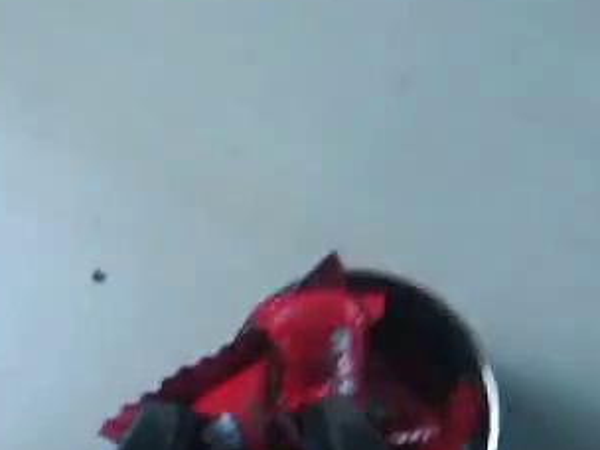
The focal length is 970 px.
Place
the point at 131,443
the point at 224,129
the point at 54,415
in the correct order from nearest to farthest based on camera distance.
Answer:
the point at 131,443, the point at 54,415, the point at 224,129

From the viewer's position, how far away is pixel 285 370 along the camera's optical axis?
123 mm

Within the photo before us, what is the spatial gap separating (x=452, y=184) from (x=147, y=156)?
0.346ft

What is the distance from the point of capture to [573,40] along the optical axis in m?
0.327

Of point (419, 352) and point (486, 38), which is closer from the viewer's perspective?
point (419, 352)

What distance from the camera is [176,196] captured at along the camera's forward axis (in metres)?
0.330

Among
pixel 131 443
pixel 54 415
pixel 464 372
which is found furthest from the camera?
pixel 54 415

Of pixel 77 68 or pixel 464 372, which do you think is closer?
pixel 464 372

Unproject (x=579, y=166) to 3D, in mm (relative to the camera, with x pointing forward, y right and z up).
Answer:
(312, 88, 18)

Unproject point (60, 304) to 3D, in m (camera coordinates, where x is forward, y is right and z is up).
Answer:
(0.323, -0.080, -0.027)

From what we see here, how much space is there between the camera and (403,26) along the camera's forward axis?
339mm

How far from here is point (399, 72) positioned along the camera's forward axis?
0.333 meters

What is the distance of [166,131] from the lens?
34.0cm

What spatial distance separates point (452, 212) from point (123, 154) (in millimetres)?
116

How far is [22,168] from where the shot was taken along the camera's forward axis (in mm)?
344

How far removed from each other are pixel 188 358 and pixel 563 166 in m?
0.133

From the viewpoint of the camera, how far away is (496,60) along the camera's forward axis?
0.329 m

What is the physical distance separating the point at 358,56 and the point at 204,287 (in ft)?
0.317

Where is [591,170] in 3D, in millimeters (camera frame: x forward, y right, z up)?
(310, 91, 17)

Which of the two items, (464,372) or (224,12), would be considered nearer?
(464,372)

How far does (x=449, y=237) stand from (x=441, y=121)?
41 millimetres

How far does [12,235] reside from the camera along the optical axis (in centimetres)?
33.5

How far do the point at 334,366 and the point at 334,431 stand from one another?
0.059 ft
